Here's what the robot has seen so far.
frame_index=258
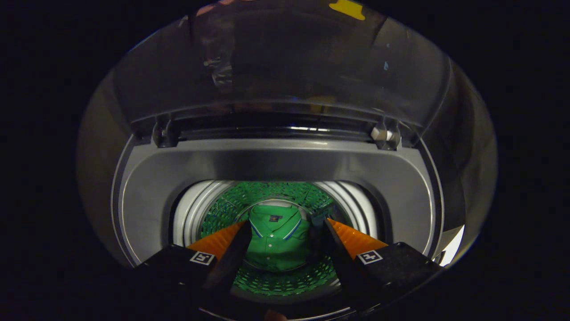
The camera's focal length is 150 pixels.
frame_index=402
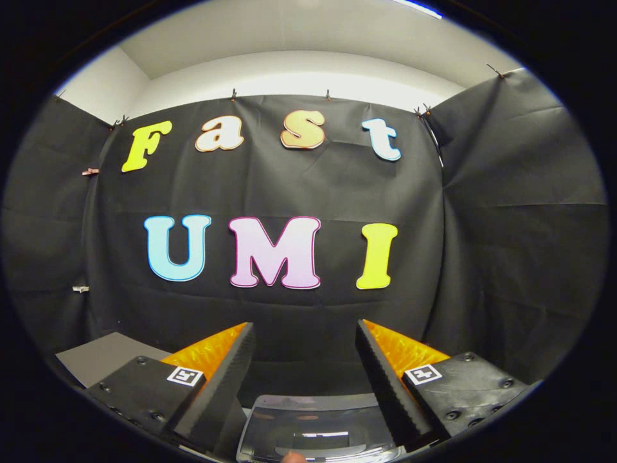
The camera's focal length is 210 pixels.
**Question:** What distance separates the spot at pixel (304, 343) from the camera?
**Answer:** Approx. 30.3 inches.

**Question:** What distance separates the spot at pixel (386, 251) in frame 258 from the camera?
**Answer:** Approx. 2.5 inches.

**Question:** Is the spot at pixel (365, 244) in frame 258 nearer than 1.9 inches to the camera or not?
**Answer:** No.

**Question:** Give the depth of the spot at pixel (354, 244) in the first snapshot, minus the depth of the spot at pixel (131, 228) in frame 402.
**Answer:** -25.6 inches.

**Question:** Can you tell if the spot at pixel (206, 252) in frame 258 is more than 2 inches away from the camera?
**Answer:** Yes.

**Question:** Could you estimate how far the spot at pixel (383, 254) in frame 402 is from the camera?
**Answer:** Approx. 32.3 inches.

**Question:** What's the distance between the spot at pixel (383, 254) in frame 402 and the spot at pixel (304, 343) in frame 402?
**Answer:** Approx. 21.3 inches.

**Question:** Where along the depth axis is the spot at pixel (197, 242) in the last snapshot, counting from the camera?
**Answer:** Approx. 30.6 inches.

